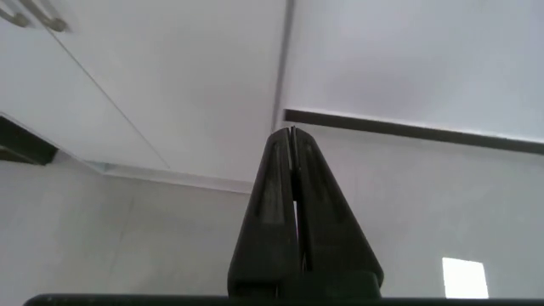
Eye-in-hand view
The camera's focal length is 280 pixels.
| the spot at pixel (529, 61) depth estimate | 72.5 centimetres |
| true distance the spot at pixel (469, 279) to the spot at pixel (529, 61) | 71.3 centimetres |
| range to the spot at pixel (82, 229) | 96.2 centimetres |
